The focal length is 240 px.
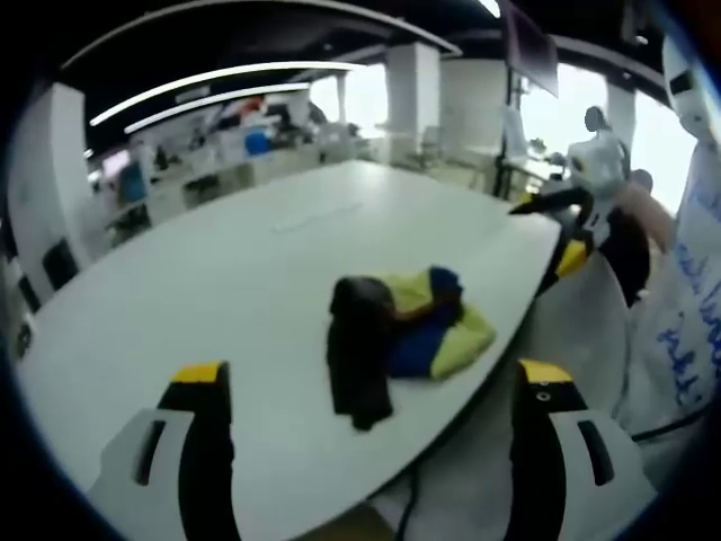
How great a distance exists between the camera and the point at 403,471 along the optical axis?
0.188 m

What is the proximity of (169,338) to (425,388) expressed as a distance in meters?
0.437

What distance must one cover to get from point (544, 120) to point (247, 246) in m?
4.287

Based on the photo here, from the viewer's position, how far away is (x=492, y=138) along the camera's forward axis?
3.589 m

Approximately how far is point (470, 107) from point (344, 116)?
2915 millimetres

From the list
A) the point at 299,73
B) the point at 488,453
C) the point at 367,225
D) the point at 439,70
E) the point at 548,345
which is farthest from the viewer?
the point at 299,73

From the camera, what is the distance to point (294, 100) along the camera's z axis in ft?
15.305

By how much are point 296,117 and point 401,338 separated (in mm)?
5502

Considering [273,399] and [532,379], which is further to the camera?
[273,399]

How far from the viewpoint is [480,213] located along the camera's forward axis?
2.337 feet

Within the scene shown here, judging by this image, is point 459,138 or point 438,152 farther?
point 459,138

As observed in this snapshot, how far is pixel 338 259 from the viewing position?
0.508 metres

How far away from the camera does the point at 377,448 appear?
8.21 inches

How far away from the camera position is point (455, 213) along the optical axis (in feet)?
2.313

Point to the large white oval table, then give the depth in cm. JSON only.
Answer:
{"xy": [225, 282], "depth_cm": 44.7}

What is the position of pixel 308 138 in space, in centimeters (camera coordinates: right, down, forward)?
(-72.7, -149.8, 247.0)

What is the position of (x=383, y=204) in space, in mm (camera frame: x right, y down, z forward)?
(43, -199, 761)

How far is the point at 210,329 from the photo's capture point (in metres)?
0.340
